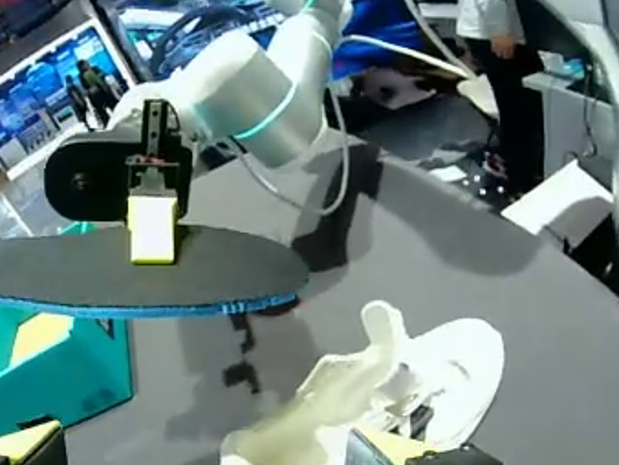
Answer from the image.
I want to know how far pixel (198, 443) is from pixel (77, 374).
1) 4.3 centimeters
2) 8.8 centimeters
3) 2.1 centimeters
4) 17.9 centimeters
4) 17.9 centimeters
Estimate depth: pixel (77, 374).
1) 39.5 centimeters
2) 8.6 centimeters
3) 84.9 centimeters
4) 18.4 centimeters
1) 39.5 centimeters
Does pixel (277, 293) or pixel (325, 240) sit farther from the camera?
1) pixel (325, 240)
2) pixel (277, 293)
1) pixel (325, 240)
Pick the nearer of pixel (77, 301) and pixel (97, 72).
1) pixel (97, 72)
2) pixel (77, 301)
2) pixel (77, 301)
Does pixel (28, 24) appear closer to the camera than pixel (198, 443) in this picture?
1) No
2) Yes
1) No
